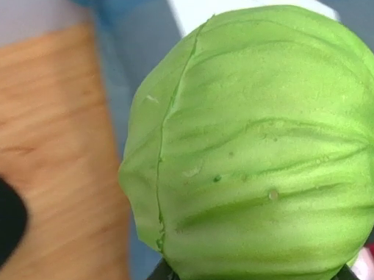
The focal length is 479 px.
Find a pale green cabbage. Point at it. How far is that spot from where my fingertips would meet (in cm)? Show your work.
Where the fingertips would meet: pixel (257, 255), depth ≈ 14.9 cm
Pale green cabbage: pixel (262, 162), depth ≈ 10.0 cm
Ahead = object depth - fingertip depth = 10.0 - 14.9 = -4.9 cm
Right of the fingertips ≈ 0.1 cm
Down from the fingertips ≈ -2.5 cm
Straight-line distance = √(ahead² + right² + down²) = √((-4.9)² + 0.1² + (-2.5)²) = 5.5 cm
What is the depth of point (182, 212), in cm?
10.4
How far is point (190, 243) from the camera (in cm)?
10.5
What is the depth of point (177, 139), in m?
0.10
